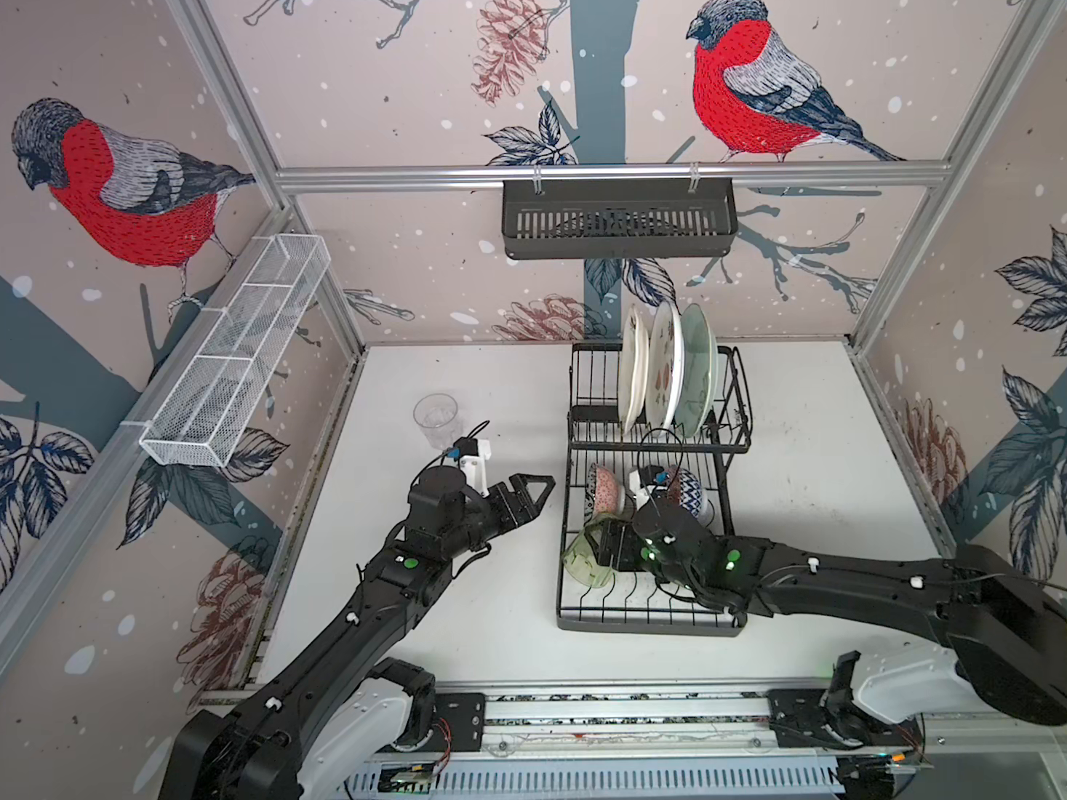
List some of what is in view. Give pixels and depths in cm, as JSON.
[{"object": "clear plastic cup", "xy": [439, 415], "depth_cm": 106.7}, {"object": "black wire dish rack", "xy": [665, 422], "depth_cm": 71.7}, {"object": "aluminium base rail", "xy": [636, 742], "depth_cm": 73.3}, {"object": "pale green plate", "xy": [700, 391], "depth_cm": 70.6}, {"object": "white patterned plate", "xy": [668, 396], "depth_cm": 69.0}, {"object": "pink floral bowl", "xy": [607, 485], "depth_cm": 86.7}]
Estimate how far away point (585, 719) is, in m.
0.760
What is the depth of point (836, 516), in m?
0.952
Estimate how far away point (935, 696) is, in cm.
53.2
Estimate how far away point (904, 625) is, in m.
0.475
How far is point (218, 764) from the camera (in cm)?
43.9
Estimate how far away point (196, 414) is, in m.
0.717
